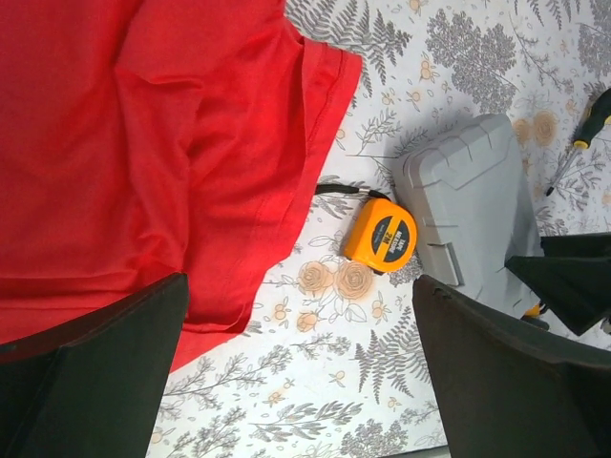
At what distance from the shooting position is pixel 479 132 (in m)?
0.316

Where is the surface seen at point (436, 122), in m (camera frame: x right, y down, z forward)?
(0.123, -0.106, 0.352)

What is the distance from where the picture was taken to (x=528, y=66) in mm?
394

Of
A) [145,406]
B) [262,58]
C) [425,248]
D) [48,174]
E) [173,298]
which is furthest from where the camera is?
[425,248]

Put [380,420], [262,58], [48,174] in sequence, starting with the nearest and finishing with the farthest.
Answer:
[48,174] < [262,58] < [380,420]

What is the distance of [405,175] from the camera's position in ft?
1.027

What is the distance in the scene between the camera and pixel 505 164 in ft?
1.086

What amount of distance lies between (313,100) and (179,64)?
0.108 m

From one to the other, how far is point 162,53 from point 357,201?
18.6 cm

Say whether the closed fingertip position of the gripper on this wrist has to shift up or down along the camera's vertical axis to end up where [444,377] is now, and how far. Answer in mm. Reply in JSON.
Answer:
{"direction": "down", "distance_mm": 26}

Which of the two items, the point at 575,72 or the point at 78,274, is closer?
the point at 78,274

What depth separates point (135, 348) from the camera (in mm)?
103

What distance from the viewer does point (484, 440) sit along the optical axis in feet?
0.297

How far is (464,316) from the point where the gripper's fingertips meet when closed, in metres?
0.067

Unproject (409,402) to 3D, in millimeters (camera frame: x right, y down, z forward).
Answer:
(104, 173, 379)

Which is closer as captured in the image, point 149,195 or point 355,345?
point 149,195

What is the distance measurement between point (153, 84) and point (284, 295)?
18.1 centimetres

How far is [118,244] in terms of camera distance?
0.723ft

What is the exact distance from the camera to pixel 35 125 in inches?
8.08

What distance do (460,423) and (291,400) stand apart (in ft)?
0.796

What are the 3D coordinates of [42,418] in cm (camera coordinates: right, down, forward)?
(-4.8, 3.4, 6.7)

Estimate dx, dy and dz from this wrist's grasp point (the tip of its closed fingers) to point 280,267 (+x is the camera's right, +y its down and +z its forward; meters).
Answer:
(-0.019, 0.009, 0.153)

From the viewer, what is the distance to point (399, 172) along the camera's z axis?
0.319 metres

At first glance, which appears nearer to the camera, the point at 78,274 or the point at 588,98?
the point at 78,274

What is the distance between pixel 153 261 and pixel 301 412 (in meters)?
0.191

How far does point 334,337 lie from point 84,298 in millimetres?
201

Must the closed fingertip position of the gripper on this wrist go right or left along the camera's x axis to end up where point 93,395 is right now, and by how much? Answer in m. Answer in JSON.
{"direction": "left", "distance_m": 0.045}
